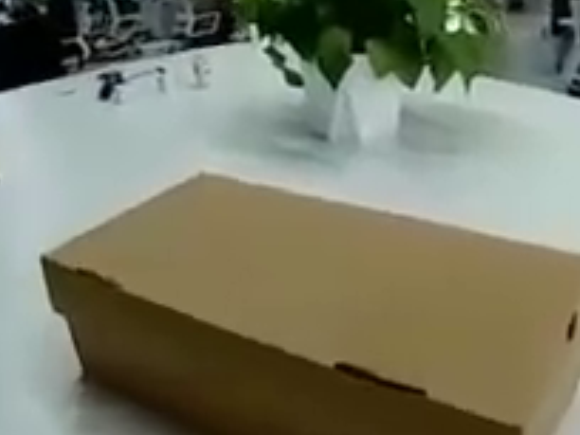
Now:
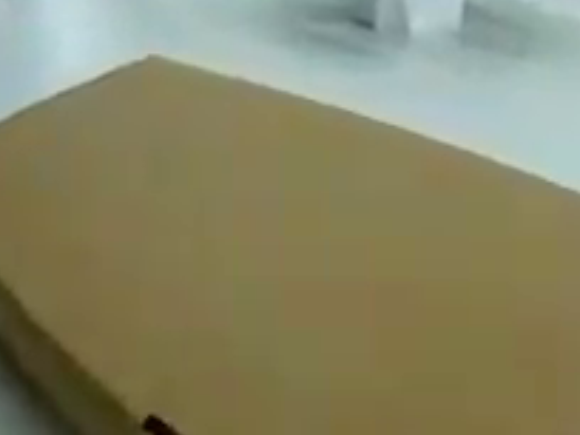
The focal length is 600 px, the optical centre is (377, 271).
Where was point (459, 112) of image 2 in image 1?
[415, 203]
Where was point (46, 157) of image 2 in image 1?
[172, 246]
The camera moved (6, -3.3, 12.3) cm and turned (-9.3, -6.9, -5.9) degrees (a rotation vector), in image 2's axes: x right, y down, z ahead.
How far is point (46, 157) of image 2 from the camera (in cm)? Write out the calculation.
In image 1: (172, 246)
Lens distortion: too large to triangulate
Depth ≈ 21.1 cm
